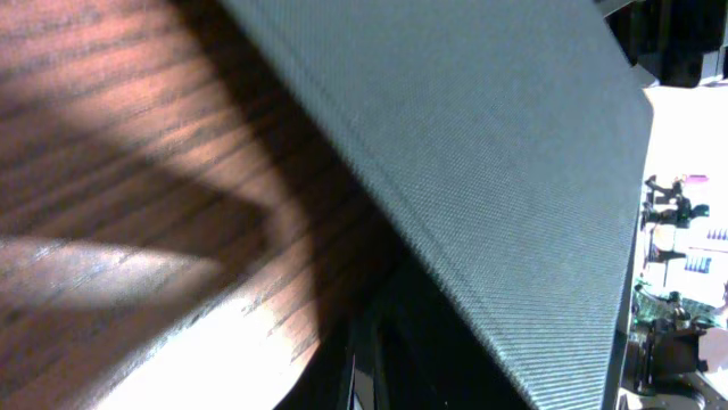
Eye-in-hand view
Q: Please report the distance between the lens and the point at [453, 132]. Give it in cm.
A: 8.5
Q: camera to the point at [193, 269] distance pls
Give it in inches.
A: 3.7
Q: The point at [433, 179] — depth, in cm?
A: 7.7
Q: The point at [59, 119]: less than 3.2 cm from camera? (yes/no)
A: No.
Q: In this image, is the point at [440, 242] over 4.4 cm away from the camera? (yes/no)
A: Yes.
